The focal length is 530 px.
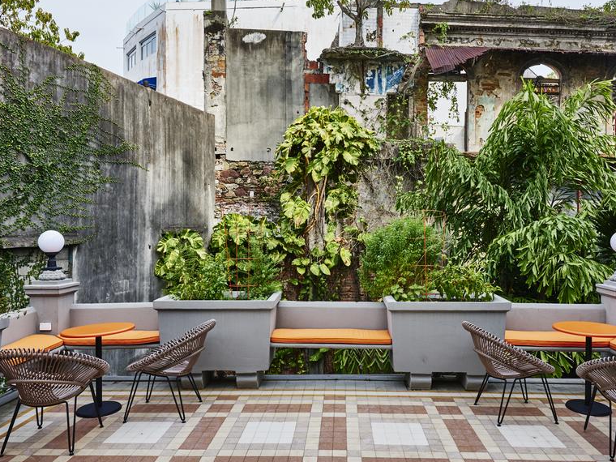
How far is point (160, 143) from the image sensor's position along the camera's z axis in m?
8.72

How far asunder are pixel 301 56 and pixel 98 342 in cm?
694

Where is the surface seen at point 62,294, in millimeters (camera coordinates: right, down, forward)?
(-2565, 666, 5685)

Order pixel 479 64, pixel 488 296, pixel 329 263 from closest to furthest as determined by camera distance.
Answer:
pixel 488 296, pixel 329 263, pixel 479 64

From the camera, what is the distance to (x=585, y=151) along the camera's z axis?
6.81 meters

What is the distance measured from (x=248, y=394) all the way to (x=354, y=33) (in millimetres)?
8770

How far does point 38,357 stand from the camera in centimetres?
383

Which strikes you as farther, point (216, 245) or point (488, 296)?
point (216, 245)

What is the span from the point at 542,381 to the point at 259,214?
5.99 meters

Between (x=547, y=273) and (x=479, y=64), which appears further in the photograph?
(x=479, y=64)

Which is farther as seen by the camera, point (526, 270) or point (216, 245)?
point (216, 245)

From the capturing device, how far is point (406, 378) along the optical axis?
534cm

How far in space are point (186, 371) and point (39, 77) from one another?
14.2ft

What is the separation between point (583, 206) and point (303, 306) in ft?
13.3

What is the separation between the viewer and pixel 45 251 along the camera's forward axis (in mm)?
5442

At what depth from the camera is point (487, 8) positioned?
476 inches

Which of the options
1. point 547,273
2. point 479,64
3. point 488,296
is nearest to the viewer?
point 488,296

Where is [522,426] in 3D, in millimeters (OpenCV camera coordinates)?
(1736, 1583, 4229)

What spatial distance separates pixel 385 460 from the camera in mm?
3655

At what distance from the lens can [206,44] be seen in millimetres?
9972

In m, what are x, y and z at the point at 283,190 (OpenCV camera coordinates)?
(-0.44, -0.72, 9.57)

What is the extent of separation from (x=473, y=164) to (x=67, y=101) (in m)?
5.51

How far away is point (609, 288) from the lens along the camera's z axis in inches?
216
